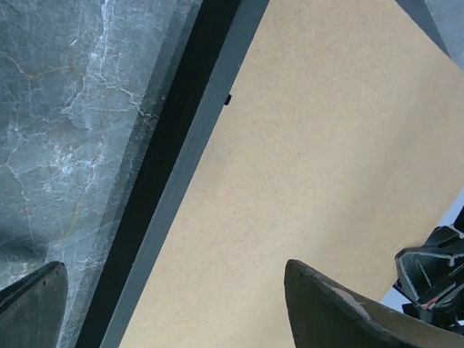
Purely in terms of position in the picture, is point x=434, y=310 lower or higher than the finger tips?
Lower
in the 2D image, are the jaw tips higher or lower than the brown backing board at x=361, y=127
Lower
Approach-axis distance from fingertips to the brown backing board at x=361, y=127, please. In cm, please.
13 cm
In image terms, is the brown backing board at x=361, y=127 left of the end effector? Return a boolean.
False
